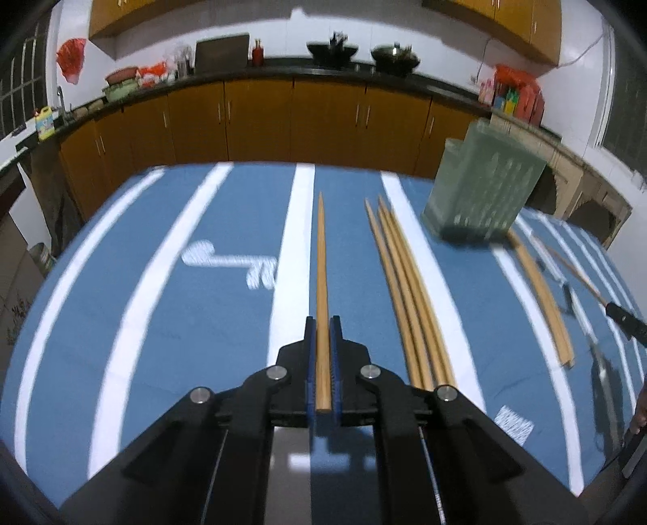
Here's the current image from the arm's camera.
The estimated distance from the pale green perforated utensil holder seen at [483, 186] to the table seen at [161, 303] is 34.2 cm.
In this image, the depth of the pale green perforated utensil holder seen at [483, 186] is roughly 22.3 cm.
Taking depth into account, the point at [185, 291] and the point at [125, 160] are 173.8 cm apart.
The distance between the lens and the point at [205, 404] is 6.1 cm.
Judging by eye, the table seen at [161, 303] is 18.1 cm from the camera.
